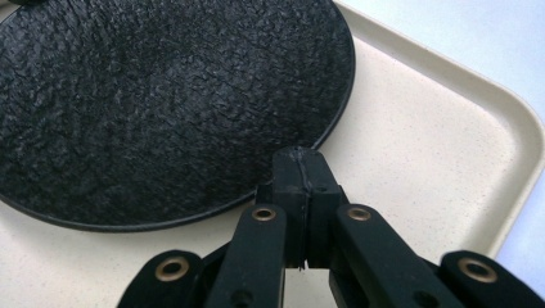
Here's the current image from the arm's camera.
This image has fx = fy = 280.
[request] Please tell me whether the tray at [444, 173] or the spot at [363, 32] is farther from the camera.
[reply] It's the spot at [363, 32].
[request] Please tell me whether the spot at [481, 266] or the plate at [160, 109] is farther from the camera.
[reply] It's the plate at [160, 109].
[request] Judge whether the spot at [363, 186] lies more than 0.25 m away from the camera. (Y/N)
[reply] N
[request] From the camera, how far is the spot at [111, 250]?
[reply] About 12.4 cm.
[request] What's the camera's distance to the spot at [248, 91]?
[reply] The camera is 14.6 cm from the spot at [248, 91].
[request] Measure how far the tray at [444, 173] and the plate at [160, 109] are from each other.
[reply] About 14.6 cm.
